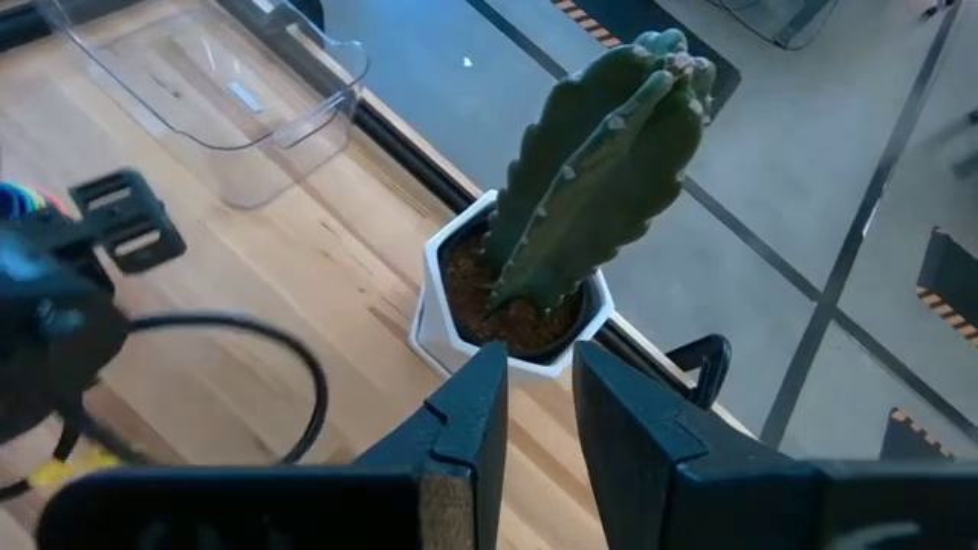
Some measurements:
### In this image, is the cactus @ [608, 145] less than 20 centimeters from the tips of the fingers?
yes

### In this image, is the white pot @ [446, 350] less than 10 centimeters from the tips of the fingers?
no

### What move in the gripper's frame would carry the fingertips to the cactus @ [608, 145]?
2.9 centimeters to the right, 3.7 centimeters up and 8.8 centimeters forward

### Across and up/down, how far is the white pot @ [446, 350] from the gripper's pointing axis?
4.7 centimeters to the left and 11.7 centimeters down

